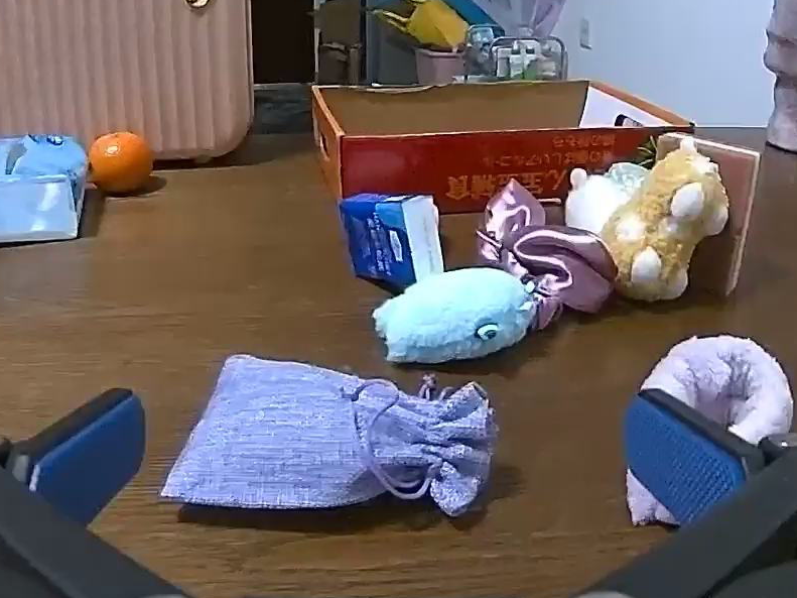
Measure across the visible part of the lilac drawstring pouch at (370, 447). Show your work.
Real span: about 12.6 cm
Endpoints: (195, 427), (490, 461)
Span in the image = sqrt((490 - 195)^2 + (461 - 427)^2) = 297 px
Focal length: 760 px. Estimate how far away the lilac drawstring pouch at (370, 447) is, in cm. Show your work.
Depth = focal length * real span / span in the image = 760 * 12.6 / 297 = 32.2 cm
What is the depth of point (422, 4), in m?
2.970
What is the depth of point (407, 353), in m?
0.401
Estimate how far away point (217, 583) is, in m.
0.258
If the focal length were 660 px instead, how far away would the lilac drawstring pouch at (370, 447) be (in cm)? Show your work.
Depth = focal length * real span / span in the image = 660 * 12.6 / 297 = 28.0 cm
